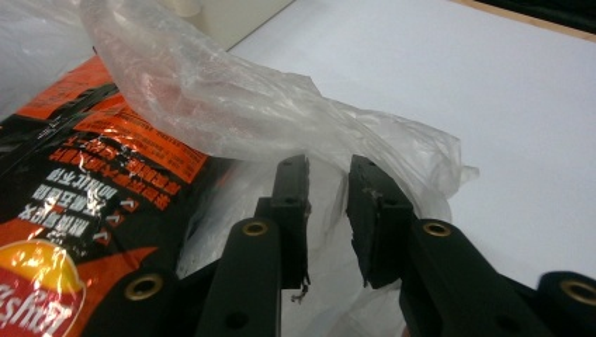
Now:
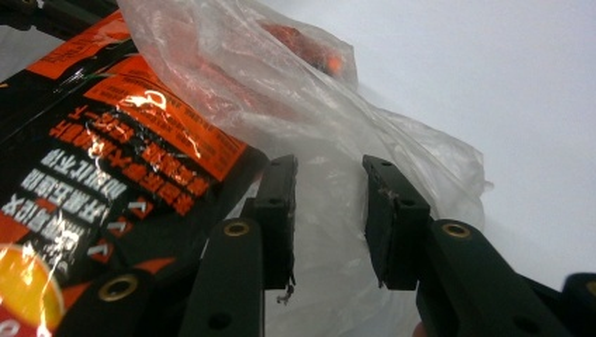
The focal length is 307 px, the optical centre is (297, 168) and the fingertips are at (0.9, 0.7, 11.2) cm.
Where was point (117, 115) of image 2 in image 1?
[104, 140]
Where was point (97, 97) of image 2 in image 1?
[85, 129]
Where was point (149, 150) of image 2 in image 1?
[132, 164]
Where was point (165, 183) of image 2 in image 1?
[146, 186]
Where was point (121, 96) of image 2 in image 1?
[105, 126]
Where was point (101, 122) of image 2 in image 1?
[92, 146]
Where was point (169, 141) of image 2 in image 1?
[146, 156]
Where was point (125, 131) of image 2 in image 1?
[112, 151]
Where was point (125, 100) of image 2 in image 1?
[108, 128]
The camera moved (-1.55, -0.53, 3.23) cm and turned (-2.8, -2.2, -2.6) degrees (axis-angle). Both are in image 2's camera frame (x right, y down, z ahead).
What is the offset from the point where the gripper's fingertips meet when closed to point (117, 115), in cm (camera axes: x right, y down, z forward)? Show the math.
Match in image 1: (104, 140)
Lens distortion: small
Corrected for the turn = (104, 140) rotated by (2.8, 2.2, 2.6) degrees = (121, 117)
Shift in x = 121 − 117 = 4 px, too small to triangulate
Depth by eye ≈ 12.3 cm
Right of the camera = (x − centre x) × depth ÷ focal length = (117 − 297) × 12.3 ÷ 307 = -7.2 cm
Down from the camera = (y − centre y) × depth ÷ focal length = (115 − 168) × 12.3 ÷ 307 = -2.1 cm
From the fingertips = (right, down, depth) − fingertips = (-7.2, -2.1, 12.3) − (0.9, 0.7, 11.2) = (-8.1, -2.8, 1.1) cm
Would the fingertips close on that exact spot? no
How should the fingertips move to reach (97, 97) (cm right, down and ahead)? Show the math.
Match in image 1: (85, 129)
Lens distortion: small
Corrected for the turn = (85, 129) rotated by (2.8, 2.2, 2.6) degrees = (103, 106)
Shift in y = 106 − 97 = 9 px, too small to triangulate
Depth by eye ≈ 12.5 cm
Right of the camera = (x − centre x) × depth ÷ focal length = (97 − 297) × 12.5 ÷ 307 = -8.1 cm
Down from the camera = (y − centre y) × depth ÷ focal length = (97 − 168) × 12.5 ÷ 307 = -2.9 cm
From the fingertips = (right, down, depth) − fingertips = (-8.1, -2.9, 12.5) − (0.9, 0.7, 11.2) = (-9.0, -3.6, 1.3) cm
Would the fingertips close on that exact spot? no
